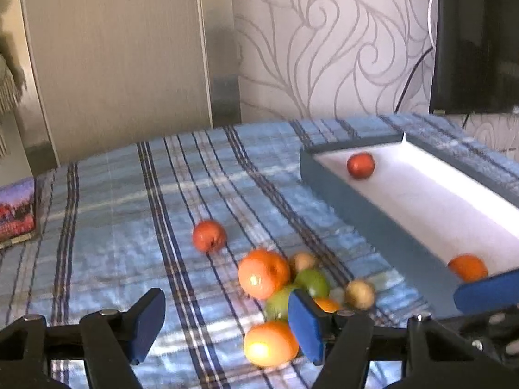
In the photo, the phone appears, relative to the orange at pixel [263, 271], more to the left.
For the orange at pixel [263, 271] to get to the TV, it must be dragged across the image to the right.
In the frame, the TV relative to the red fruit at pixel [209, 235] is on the right.
